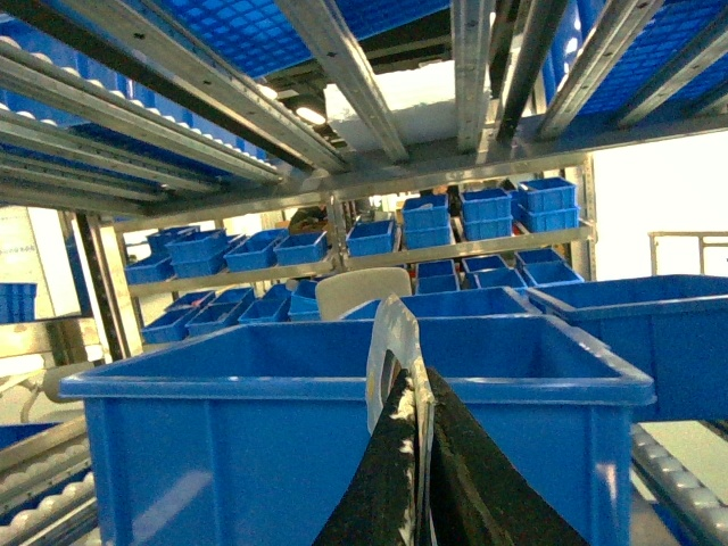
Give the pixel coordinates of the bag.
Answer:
[393,354]

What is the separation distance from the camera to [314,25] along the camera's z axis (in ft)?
1.396

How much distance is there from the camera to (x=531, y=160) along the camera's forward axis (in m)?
0.965

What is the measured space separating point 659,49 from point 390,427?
78.0 centimetres

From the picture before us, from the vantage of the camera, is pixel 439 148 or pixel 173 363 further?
pixel 439 148

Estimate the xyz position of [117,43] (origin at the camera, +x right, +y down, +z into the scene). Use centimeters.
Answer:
(-26.1, -24.2, 45.8)

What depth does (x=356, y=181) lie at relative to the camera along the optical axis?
1.044 m

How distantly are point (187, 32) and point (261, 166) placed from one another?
54.8cm

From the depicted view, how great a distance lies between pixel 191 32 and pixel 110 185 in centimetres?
60.2

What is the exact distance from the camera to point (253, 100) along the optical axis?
590 mm

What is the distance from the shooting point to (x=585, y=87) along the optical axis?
68.5 centimetres

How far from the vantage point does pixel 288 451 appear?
37.6cm

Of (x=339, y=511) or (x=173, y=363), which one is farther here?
(x=173, y=363)

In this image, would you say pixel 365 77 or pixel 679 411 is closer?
pixel 365 77

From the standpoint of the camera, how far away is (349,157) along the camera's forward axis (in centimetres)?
101.3

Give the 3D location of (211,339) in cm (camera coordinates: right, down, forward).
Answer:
(-22.8, 7.8, 63.0)

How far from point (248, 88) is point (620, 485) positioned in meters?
0.574

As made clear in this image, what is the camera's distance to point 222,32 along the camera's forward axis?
1.571ft
